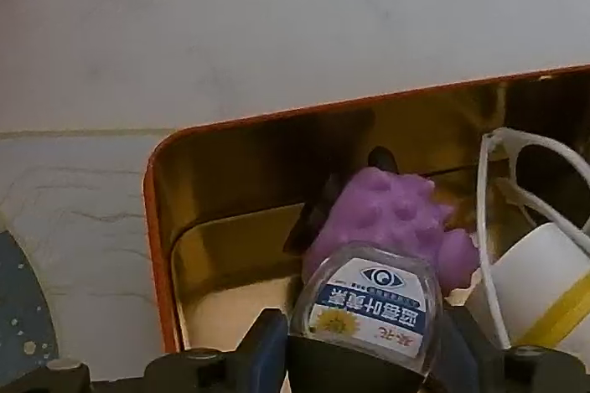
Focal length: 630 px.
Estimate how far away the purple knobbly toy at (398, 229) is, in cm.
20.0
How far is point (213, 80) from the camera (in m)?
0.298
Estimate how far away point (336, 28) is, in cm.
32.9
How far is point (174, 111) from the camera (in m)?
0.283
